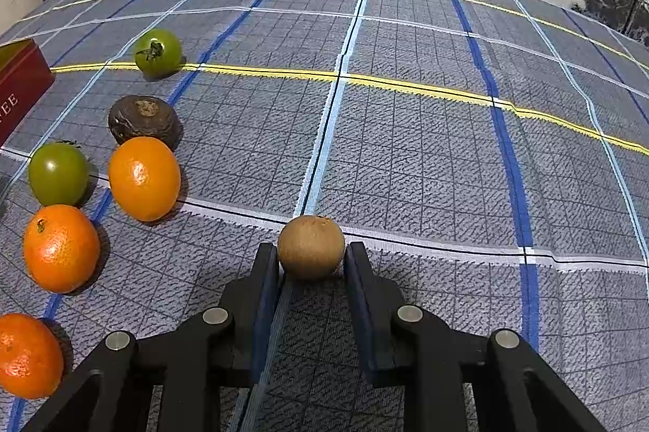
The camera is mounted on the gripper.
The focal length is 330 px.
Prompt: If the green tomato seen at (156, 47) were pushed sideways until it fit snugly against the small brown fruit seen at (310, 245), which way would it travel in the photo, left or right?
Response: right

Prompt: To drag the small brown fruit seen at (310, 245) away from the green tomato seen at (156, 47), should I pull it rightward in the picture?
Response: yes

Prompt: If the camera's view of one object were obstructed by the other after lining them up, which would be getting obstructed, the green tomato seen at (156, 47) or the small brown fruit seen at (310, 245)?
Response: the green tomato

